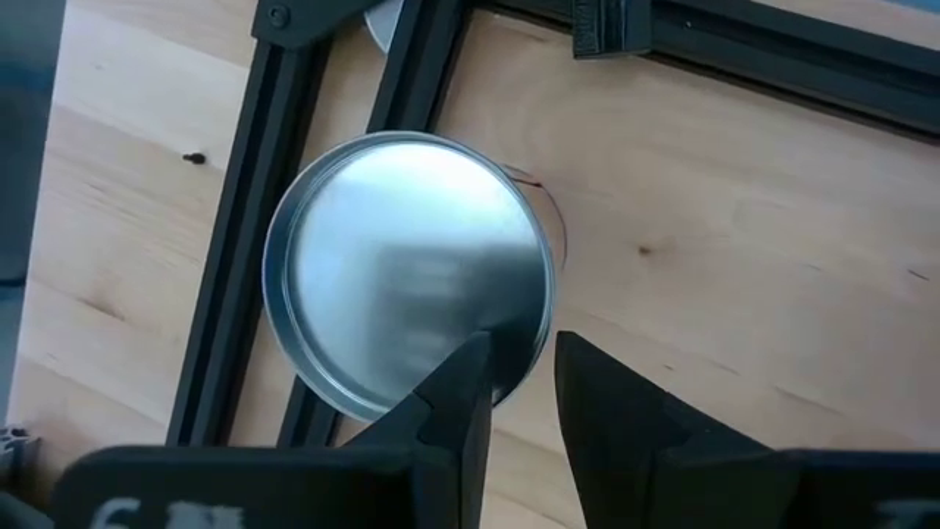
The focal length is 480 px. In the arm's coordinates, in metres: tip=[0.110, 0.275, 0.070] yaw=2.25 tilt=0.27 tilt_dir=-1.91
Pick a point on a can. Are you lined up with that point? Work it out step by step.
Can: at (409, 263)
Where the gripper would land: (519, 347)
Offset right in the image ~ -0.027 m
Offset up in the image ~ 0.019 m
Image right, in the arm's axes = (cos(yaw), sin(yaw)) = (cos(2.25), sin(2.25)) = (-0.628, 0.778)
Image up, in the arm's axes = (-sin(yaw), cos(yaw)) = (-0.778, -0.628)
Move = offset right * image right + offset up * image up = -0.027 * (-0.628, 0.778) + 0.019 * (-0.778, -0.628) = (0.002, -0.033) m
Goal = tip + move = (0.110, 0.275) + (0.002, -0.033) = (0.112, 0.242) m
Distance to move = sqrt(0.002**2 + (-0.033)**2) = 0.033 m
Lined up (within 0.02 m)? 0.033 >= 0.02, so no
